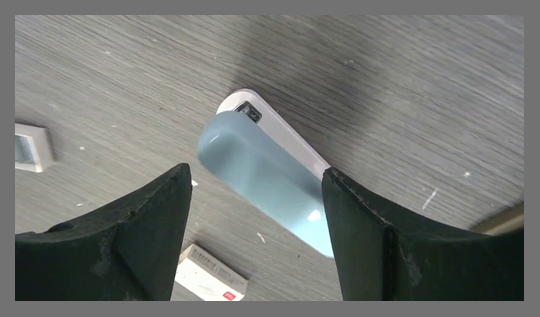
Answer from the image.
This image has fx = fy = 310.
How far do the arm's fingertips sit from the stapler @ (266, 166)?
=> About 1.3 centimetres from the stapler @ (266, 166).
